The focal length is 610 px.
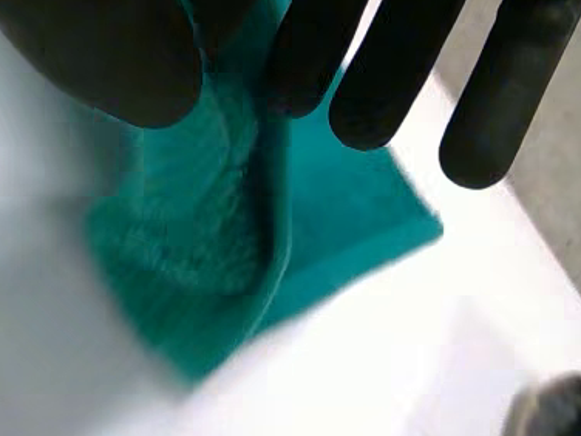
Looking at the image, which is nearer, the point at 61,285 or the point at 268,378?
the point at 61,285

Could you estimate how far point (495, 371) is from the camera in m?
0.386

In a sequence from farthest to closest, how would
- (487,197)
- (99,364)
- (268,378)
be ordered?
1. (487,197)
2. (268,378)
3. (99,364)

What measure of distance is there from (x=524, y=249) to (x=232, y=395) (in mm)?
405

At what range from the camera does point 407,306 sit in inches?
13.75

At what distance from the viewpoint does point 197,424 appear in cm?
21.2

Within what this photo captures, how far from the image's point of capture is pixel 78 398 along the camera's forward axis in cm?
18.6

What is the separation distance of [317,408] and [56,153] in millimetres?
145

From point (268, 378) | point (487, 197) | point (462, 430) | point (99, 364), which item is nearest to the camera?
point (99, 364)

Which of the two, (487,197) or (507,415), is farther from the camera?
(487,197)

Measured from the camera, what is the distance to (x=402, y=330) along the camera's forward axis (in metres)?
0.334

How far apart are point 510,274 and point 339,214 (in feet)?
0.726

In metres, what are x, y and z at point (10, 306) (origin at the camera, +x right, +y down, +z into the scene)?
(-0.084, 0.026, 0.183)

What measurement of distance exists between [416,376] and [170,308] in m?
0.161

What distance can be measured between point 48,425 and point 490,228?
421mm

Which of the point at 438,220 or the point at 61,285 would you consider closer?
the point at 61,285

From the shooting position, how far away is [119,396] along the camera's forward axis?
196 millimetres

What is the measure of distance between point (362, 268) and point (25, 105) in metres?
0.187

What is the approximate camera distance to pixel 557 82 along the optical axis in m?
0.582

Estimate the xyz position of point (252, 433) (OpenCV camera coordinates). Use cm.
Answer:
(-1.4, 7.8, 22.8)

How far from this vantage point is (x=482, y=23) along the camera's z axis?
1.985ft

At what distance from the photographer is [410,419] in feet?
0.977

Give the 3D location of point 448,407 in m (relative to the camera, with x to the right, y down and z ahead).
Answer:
(0.083, 0.098, 0.327)
